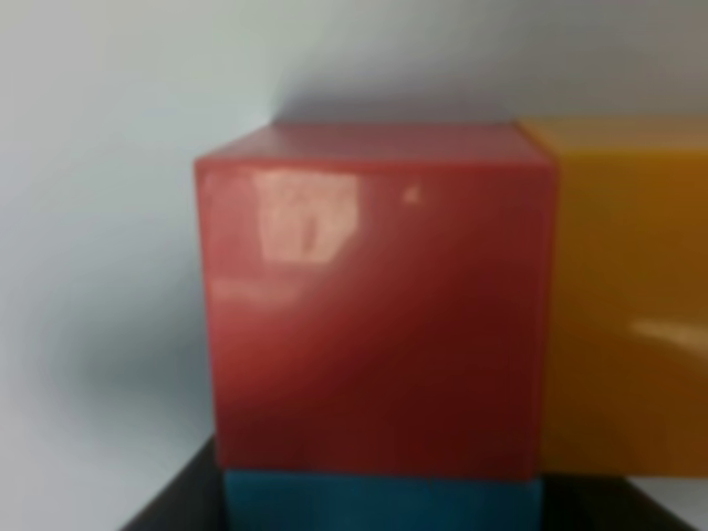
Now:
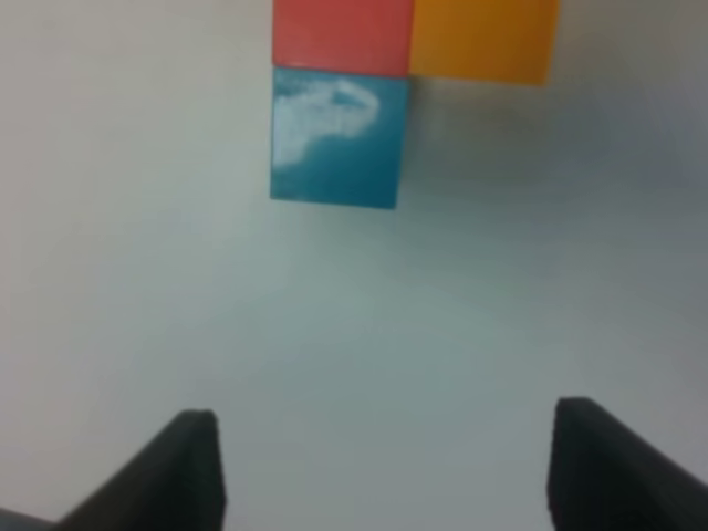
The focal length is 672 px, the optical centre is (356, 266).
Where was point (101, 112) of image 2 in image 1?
out of view
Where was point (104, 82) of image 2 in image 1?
out of view
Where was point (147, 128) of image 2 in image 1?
[37, 492]
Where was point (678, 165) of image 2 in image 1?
out of view
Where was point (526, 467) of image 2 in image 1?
out of view
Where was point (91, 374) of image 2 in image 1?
out of view
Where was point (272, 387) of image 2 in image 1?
out of view
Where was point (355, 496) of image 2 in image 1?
out of view
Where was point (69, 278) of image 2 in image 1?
out of view
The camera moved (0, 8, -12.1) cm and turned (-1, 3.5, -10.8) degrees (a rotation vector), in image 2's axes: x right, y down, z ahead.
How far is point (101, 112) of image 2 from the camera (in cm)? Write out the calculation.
Same point in image 1: out of view, so can't triangulate
Depth by eye ≈ 25.0 cm
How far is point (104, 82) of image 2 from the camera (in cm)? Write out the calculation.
Same point in image 1: out of view, so can't triangulate
Depth by eye ≈ 24.6 cm
